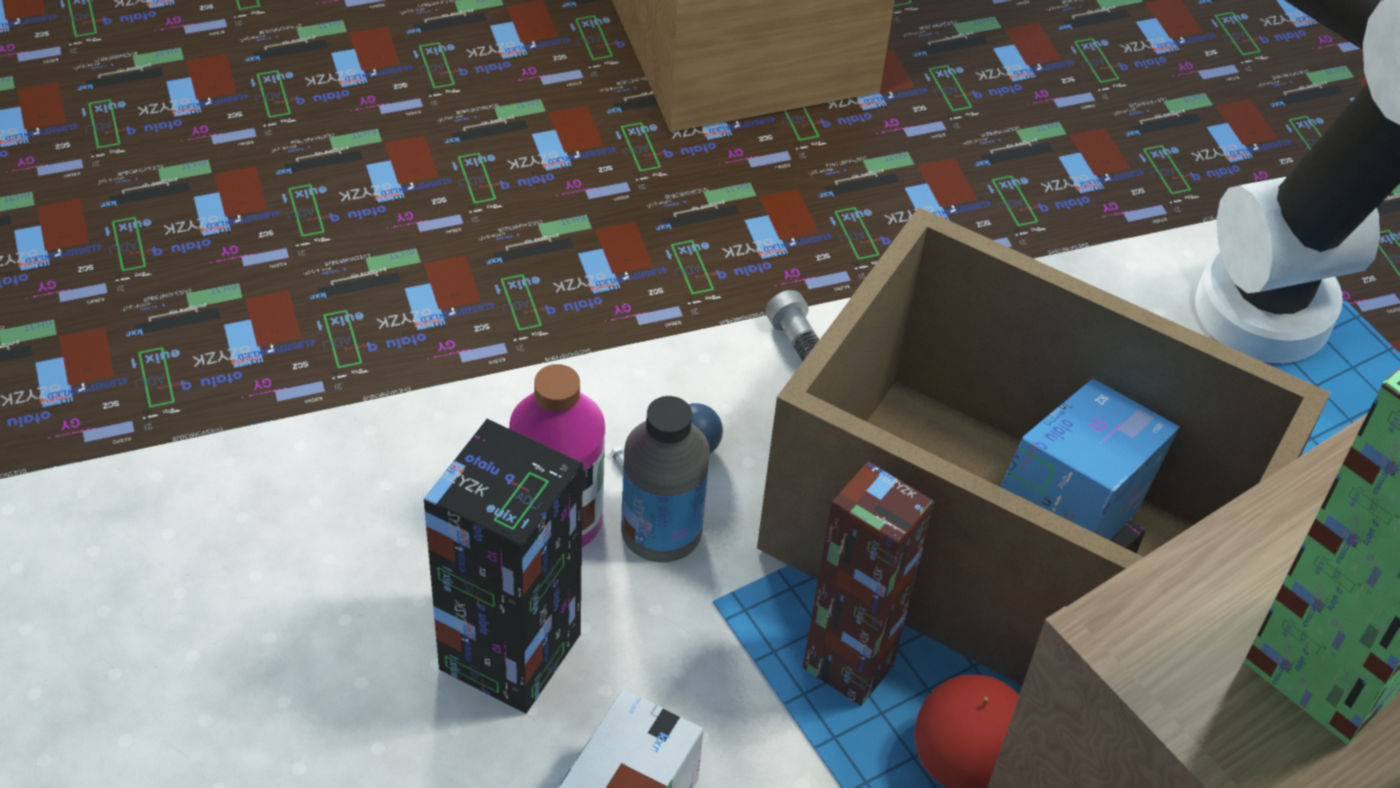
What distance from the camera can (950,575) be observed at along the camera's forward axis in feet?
4.336

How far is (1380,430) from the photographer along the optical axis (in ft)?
2.712

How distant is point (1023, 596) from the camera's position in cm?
129.5

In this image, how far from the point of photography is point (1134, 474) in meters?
1.318

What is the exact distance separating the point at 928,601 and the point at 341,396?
42.87 inches

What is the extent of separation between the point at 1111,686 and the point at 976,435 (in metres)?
0.538

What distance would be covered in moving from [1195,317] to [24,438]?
1.297m

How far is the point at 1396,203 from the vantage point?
8.415 ft

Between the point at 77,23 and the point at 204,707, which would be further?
the point at 77,23

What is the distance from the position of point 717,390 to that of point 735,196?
3.371 ft

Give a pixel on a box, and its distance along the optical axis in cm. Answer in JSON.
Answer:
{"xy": [1091, 459], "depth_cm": 130.8}

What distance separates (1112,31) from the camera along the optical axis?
2742 millimetres

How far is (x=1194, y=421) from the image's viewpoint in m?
1.381

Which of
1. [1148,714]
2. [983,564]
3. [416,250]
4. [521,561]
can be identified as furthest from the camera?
[416,250]

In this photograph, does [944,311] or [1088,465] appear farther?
[944,311]

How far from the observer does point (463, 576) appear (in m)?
1.242

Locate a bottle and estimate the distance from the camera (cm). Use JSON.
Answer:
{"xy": [664, 483], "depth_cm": 134.2}

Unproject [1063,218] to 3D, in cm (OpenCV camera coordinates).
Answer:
(45.0, -21.7, 251.7)

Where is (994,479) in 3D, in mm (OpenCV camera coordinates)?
(212, 62, 1467)
